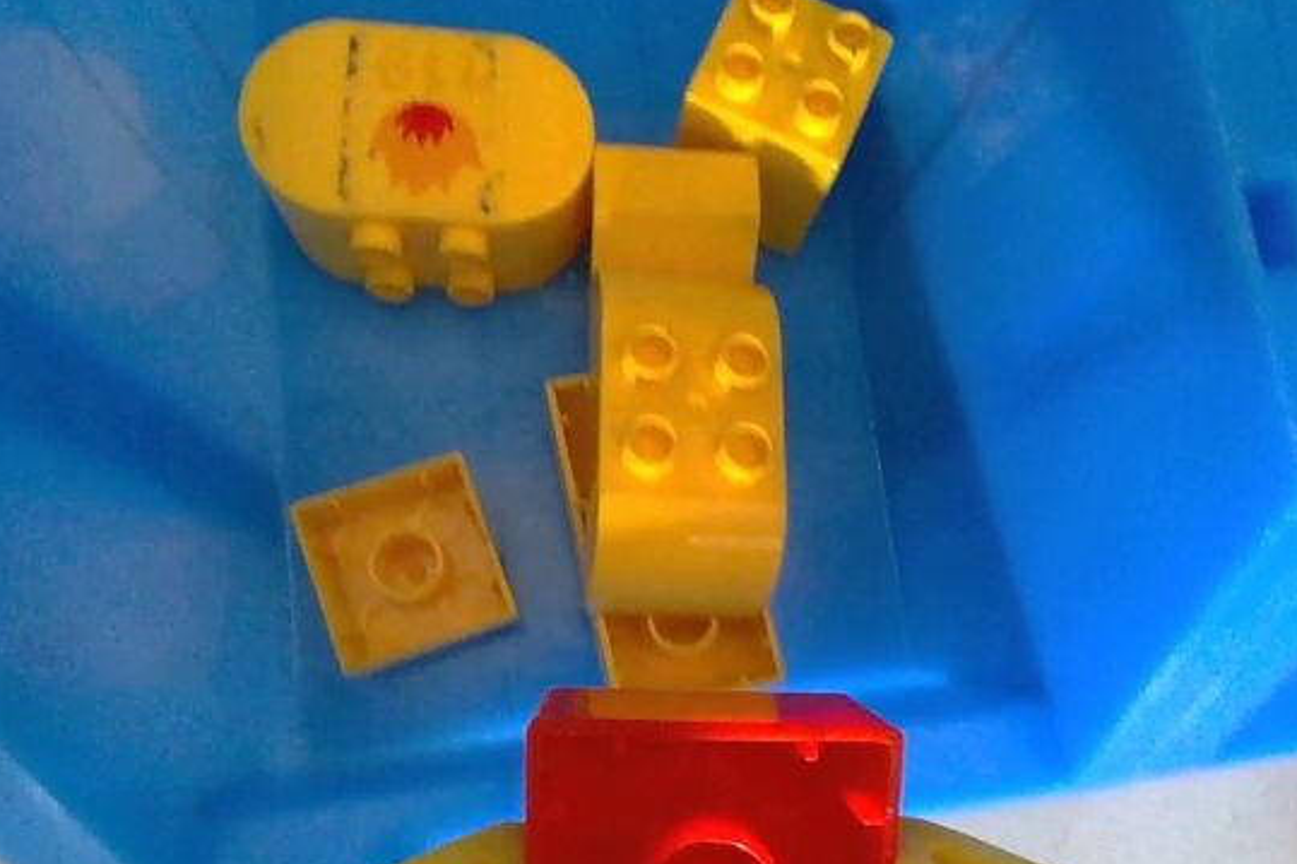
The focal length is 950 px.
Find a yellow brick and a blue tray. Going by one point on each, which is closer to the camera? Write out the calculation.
Yellow brick: pixel (780, 87), depth ≈ 17.5 cm
Blue tray: pixel (1117, 412), depth ≈ 12.6 cm
Depths: 12.6 < 17.5
Answer: blue tray
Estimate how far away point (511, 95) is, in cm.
17.3
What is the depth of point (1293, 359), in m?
0.10
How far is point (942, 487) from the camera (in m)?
0.18
